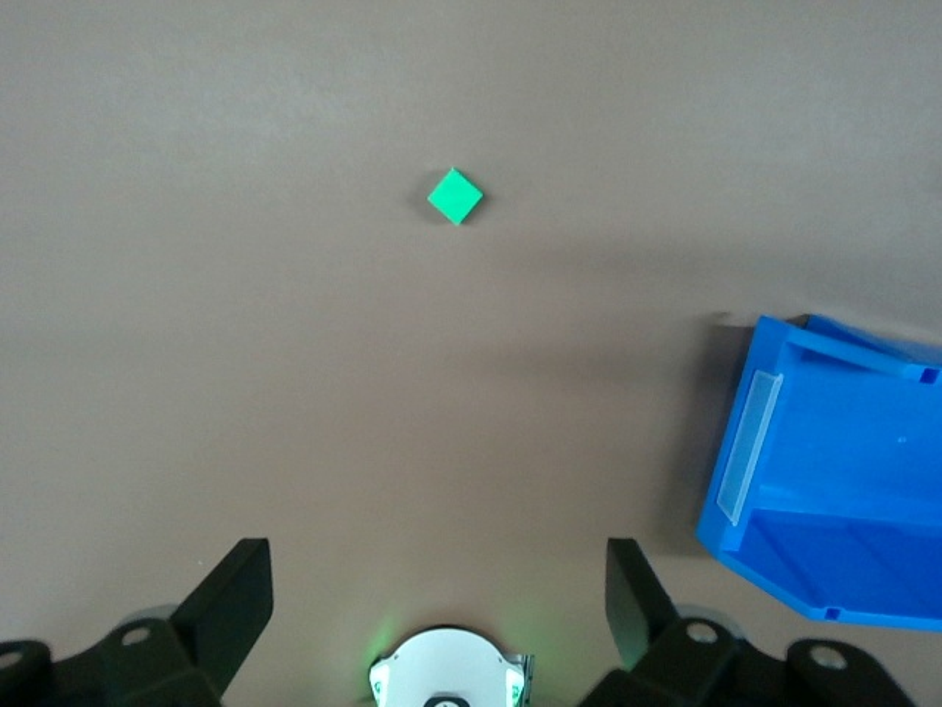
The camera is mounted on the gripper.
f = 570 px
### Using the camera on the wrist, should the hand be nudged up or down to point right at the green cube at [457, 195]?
Up

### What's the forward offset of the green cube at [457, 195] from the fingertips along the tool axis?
0.332 metres

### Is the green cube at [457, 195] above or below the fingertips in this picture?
Above

